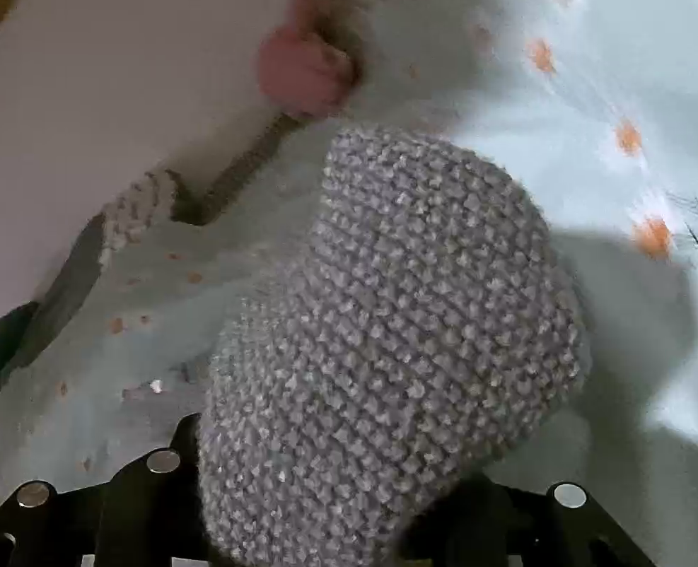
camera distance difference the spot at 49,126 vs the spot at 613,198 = 721 mm.
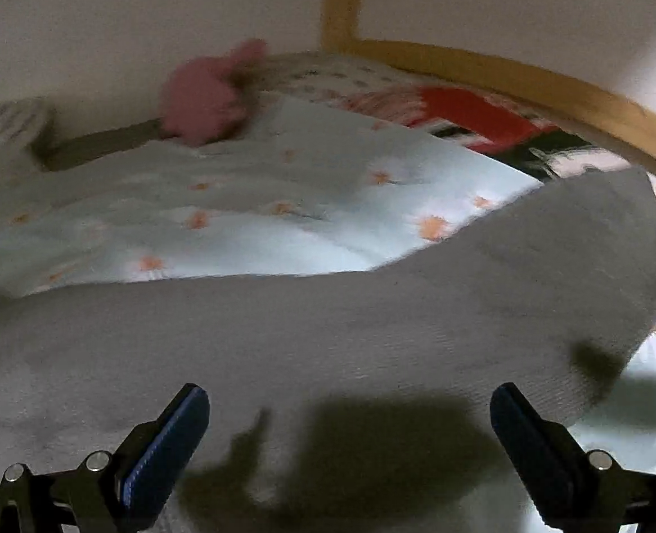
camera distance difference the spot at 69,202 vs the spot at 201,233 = 65 mm.
